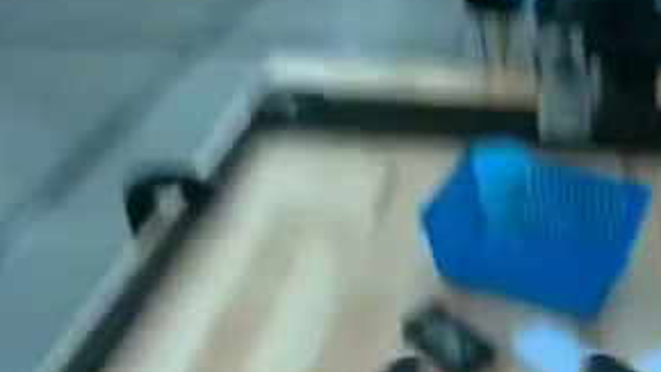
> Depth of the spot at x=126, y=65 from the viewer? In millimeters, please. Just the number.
3141
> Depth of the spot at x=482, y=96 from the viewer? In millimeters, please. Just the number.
788
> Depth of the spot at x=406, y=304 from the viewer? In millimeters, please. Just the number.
546
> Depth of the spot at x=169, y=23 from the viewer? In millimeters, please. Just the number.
3466
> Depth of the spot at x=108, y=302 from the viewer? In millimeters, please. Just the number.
560
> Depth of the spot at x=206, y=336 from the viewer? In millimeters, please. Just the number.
540
